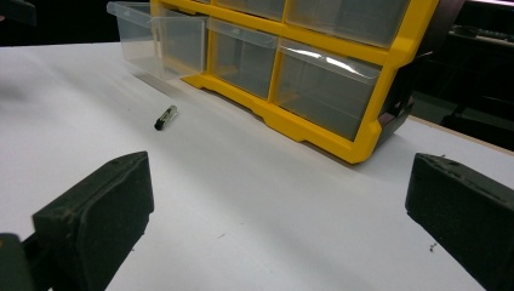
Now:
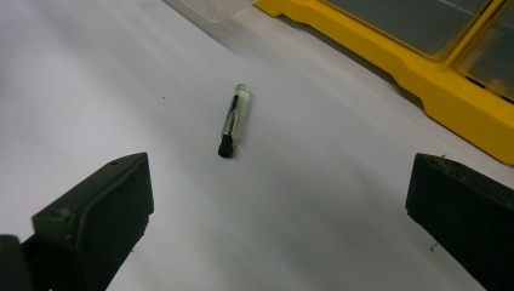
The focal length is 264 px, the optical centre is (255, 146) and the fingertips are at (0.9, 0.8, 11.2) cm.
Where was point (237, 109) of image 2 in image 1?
[169, 113]
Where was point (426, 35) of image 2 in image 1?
[259, 90]
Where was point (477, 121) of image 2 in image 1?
[284, 123]
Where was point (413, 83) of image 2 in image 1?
[259, 110]
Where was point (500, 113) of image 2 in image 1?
[294, 119]
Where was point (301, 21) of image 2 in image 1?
[211, 89]
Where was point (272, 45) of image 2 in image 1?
[195, 98]
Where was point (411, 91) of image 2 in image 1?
[258, 114]
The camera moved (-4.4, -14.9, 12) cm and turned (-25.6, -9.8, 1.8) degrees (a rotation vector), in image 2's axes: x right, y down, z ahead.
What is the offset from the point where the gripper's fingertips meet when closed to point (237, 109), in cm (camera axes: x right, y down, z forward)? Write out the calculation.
Match in image 1: (169, 113)
Lens distortion: small
With the camera's turn undone = (169, 113) rotated by (25.6, 9.8, -1.8) degrees = (204, -16)
Parallax in y = -16 - 109 = -125 px
Pixels from centre = -16 - 146 = -162 px
Depth = (focal length * move down - pixels from centre * move ahead) / parallax = (264 * (-14.9) - (-162) * 12) / (-125) = (-3933.6 - (-1944)) / (-125) = -1989.6 / (-125) = 15.9 cm
Right of the camera = (x - centre x) * depth / focal length = (237 - 255) * 15.9 / 264 = -1.1 cm
Down from the camera = (y - centre y) * depth / focal length = (109 - 146) * 15.9 / 264 = -2.2 cm
Offset = (right, down, depth) - fingertips = (-1.1, -2.2, 15.9) - (0.9, 0.8, 11.2) = (-2.0, -3.0, 4.7) cm
Between the fingers? no
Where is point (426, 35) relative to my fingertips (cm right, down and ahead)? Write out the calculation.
Match in image 1: (259, 90)
Lens distortion: small
With the camera's turn undone = (259, 90) rotated by (25.6, 9.8, -1.8) degrees = (308, -61)
Parallax in x = 308 - 426 = -118 px
Pixels from centre = 308 - 255 = 53 px
Depth = (focal length * move right - pixels from centre * move ahead) / parallax = (264 * (-4.4) - 53 * 12) / (-118) = (-1161.6 - 636) / (-118) = -1797.6 / (-118) = 15.2 cm
Right of the camera = (x - centre x) * depth / focal length = (426 - 255) * 15.2 / 264 = 9.8 cm
Down from the camera = (y - centre y) * depth / focal length = (35 - 146) * 15.2 / 264 = -6.4 cm
Offset = (right, down, depth) - fingertips = (9.8, -6.4, 15.2) - (0.9, 0.8, 11.2) = (8.9, -7.2, 4.0) cm
Between the fingers? no
